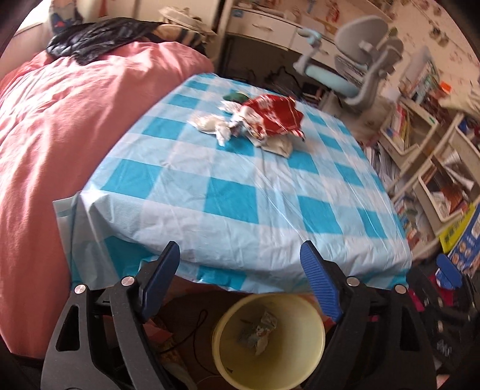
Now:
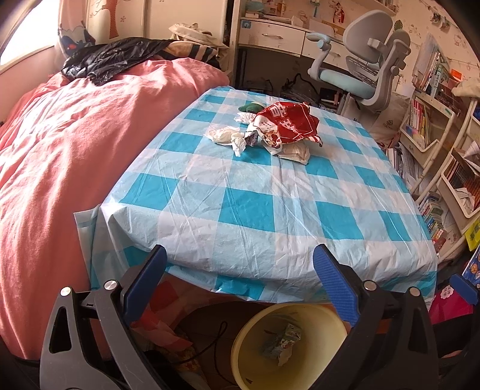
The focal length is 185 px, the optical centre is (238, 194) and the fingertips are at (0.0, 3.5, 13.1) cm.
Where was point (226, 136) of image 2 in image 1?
[210, 124]
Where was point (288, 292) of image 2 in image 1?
[270, 283]
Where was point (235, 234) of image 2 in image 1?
[220, 225]
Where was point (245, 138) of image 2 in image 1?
[230, 128]
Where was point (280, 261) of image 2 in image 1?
[264, 253]
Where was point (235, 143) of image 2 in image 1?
[220, 132]
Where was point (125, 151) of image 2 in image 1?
[107, 135]
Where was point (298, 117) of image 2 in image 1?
[284, 110]
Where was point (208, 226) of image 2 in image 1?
[193, 217]
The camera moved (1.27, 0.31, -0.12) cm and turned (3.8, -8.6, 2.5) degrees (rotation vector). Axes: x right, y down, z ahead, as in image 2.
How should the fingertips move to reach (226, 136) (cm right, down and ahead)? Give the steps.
Match in image 1: (210, 124)
Lens distortion: too large to triangulate
Estimated depth ~ 27.3 cm
Right of the camera ~ -2.0 cm
Down from the camera ~ -9.0 cm
From the fingertips = (right, down, depth) - fingertips = (-2.0, -9.0, 27.3) - (0.0, 3.5, 13.1) = (-2.0, -12.5, 14.2) cm
Is that point where the fingertips would close? no
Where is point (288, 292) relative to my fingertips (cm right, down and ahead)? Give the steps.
Match in image 1: (270, 283)
Lens distortion: too large to triangulate
Estimated depth ~ 17.2 cm
Right of the camera ~ 5.3 cm
Down from the camera ~ 10.4 cm
From the fingertips = (right, down, depth) - fingertips = (5.3, 10.4, 17.2) - (0.0, 3.5, 13.1) = (5.3, 6.9, 4.1) cm
Is that point where the fingertips would close? no
